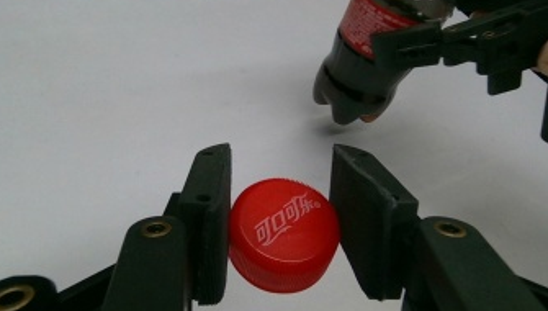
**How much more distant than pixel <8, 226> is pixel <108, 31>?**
Pixel <108, 31> is 123 millimetres farther back.

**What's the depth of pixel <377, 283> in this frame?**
It's roughly 83 millimetres from the lens.

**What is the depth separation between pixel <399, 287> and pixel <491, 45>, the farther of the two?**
Roughly 104 millimetres farther from the camera.

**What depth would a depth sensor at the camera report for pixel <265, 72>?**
Depth: 352 millimetres.

